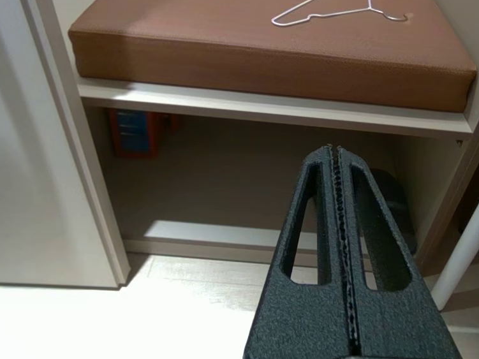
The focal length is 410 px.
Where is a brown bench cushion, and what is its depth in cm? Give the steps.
Location: (176, 29)
Endpoints: (83, 12), (464, 48)
Span in pixels = √((464 - 83)² + (48 - 12)²) = 383 px
Actual span ≈ 65.4 cm
Distance from the camera = focal length × actual span / span in pixels = 410 × 65.4 / 383 = 70.0 cm
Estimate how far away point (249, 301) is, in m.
0.888
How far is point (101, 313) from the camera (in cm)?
83.2
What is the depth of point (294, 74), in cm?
68.8
